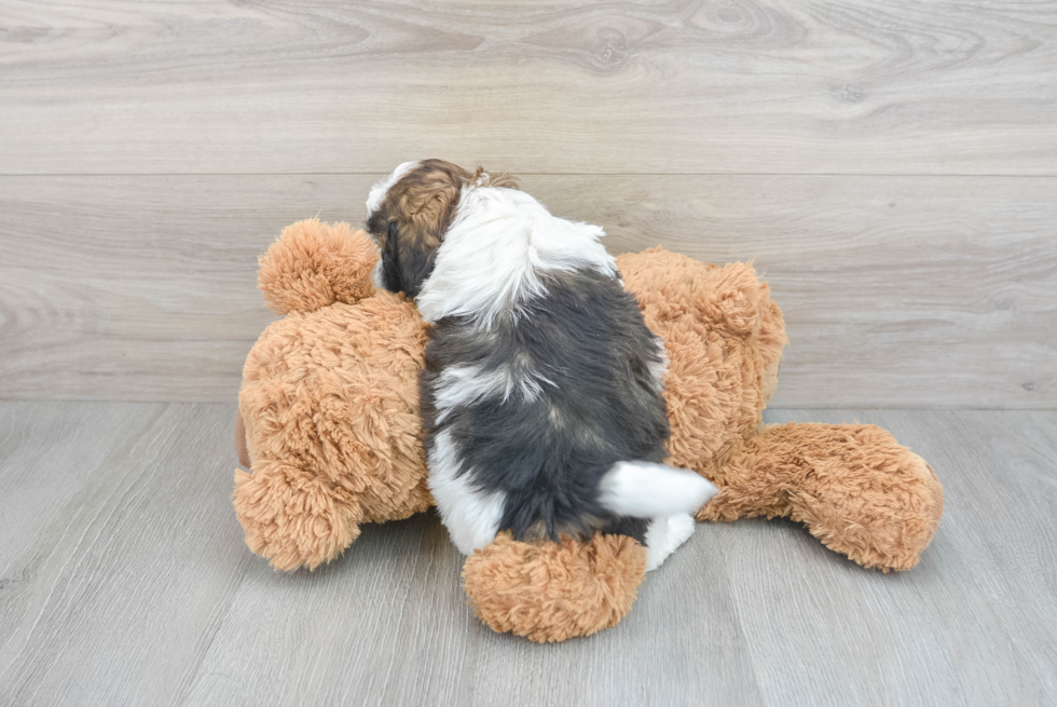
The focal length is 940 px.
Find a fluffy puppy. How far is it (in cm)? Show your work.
Location: (529, 367)
Endpoints: (422, 163), (648, 568)
Span in the image = √((648 - 422)² + (568 - 163)²) = 464 px
True span ≈ 27.1 cm
Distance from the camera = focal length × true span / span in the image = 940 × 27.1 / 464 = 54.9 cm
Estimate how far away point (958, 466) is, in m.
0.719
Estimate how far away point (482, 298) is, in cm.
55.0
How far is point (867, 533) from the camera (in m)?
0.590
